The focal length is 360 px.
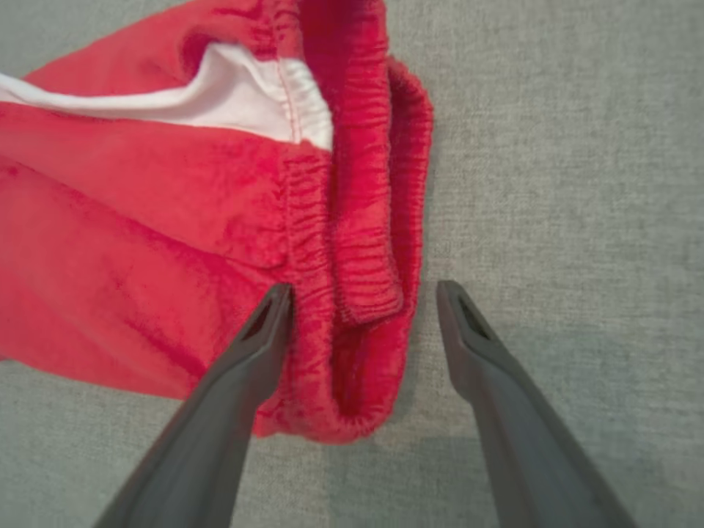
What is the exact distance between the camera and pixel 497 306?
105mm

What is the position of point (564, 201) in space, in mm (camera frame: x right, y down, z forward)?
(62, -18, 104)

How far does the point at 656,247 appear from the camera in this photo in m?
0.096

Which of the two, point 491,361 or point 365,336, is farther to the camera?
point 365,336

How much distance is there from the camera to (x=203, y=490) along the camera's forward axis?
0.190ft

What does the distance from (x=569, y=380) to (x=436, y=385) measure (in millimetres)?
35

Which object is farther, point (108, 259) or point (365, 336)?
point (108, 259)

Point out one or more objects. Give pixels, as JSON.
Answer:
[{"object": "gathered elastic waistband", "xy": [358, 219]}]

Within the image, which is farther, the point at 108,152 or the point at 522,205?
the point at 108,152

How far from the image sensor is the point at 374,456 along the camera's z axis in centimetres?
11.1

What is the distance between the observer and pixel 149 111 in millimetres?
132

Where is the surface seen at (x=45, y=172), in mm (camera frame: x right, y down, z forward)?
(-132, -39, 151)

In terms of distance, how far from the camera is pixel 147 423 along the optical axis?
0.139m

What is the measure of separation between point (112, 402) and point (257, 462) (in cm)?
7.1

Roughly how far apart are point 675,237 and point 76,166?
205 mm

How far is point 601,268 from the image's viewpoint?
0.099 meters

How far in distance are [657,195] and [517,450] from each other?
3.27 inches

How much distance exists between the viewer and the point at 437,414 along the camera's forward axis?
10.6 cm
